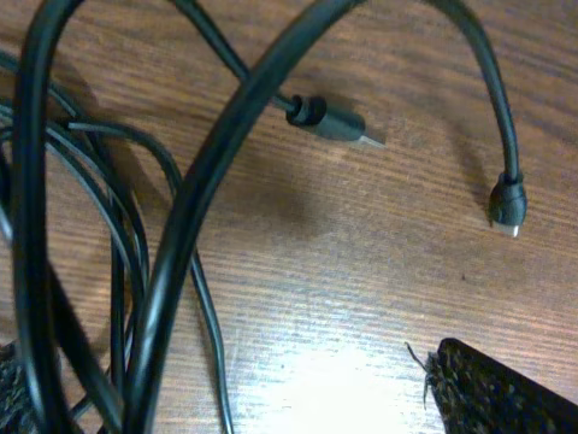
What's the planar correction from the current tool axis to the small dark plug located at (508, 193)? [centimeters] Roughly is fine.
right 9; up 2
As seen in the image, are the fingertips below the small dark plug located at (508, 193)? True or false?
True.
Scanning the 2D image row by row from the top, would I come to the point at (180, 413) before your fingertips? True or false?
False.
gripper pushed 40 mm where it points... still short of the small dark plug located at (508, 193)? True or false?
True.
